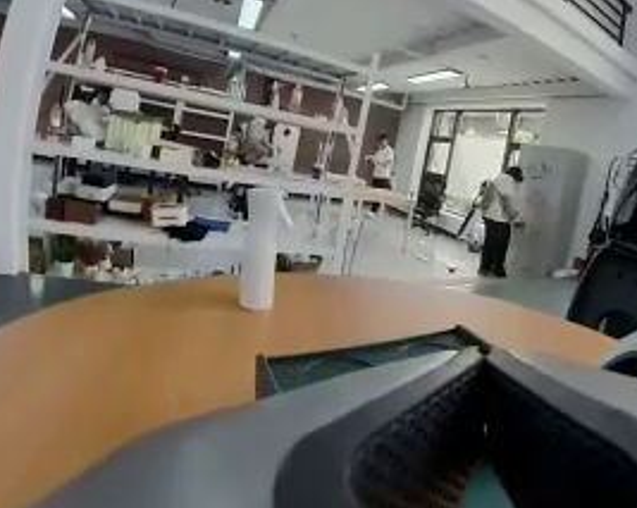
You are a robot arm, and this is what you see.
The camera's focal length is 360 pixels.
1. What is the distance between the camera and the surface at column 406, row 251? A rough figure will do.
About 4.76 m.
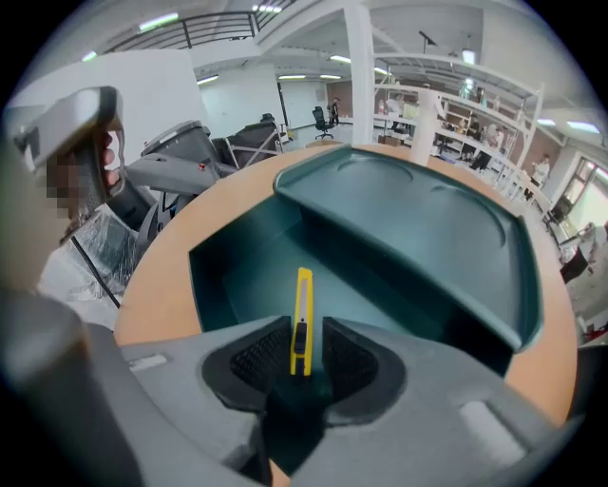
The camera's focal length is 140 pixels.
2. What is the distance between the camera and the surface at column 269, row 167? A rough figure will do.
About 0.39 m.
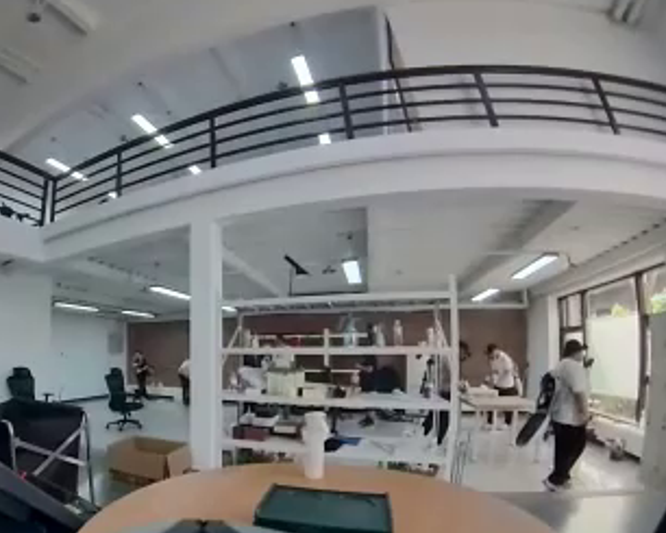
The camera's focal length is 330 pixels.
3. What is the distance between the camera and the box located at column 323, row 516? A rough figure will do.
About 0.49 m.
